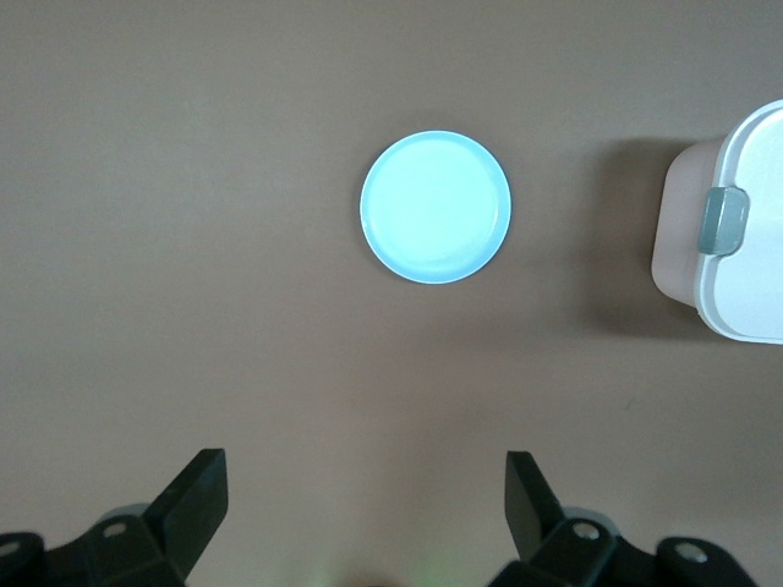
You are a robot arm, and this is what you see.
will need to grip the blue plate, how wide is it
around 18.6 centimeters
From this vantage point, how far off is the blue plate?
around 59.3 centimeters
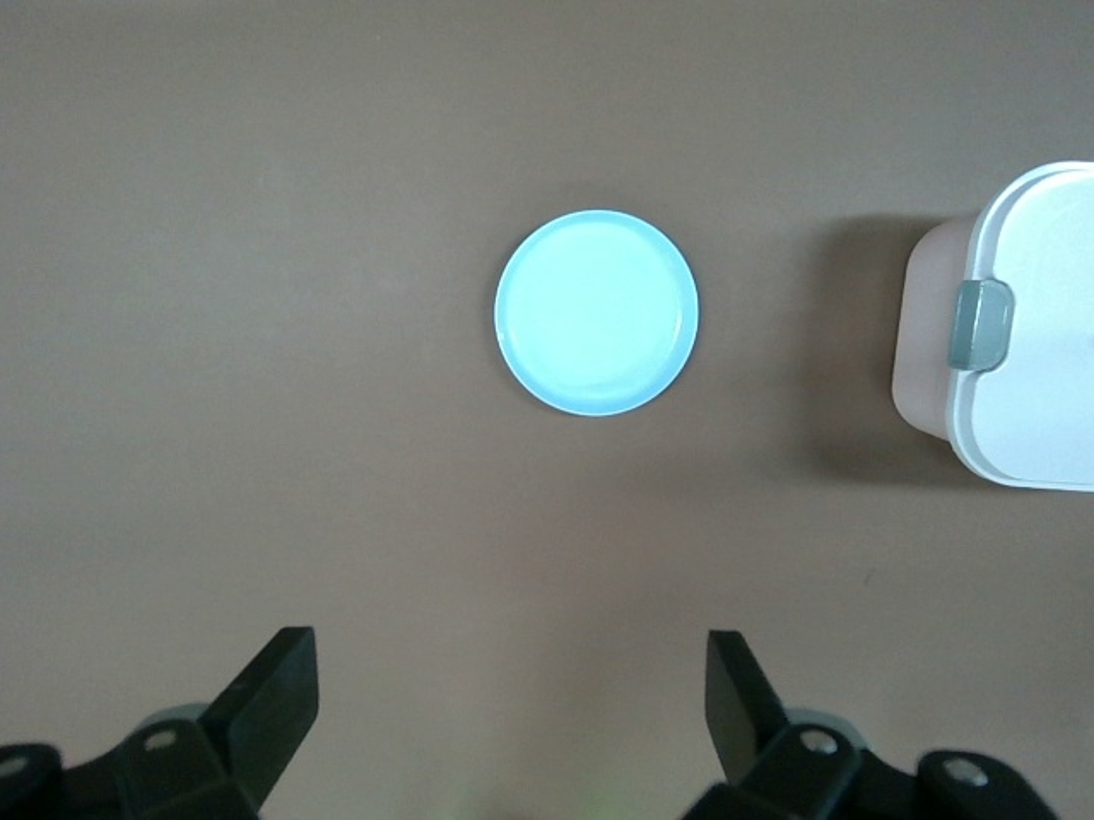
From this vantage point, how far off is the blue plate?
around 61.5 centimeters
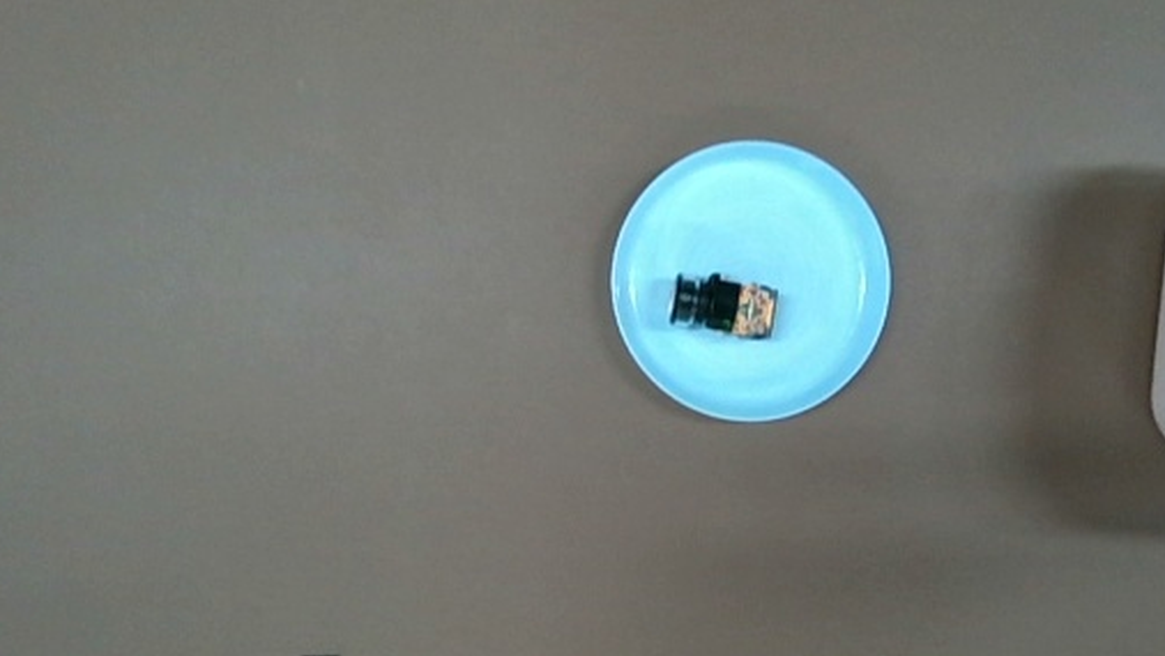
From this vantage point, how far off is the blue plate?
around 60.4 centimeters
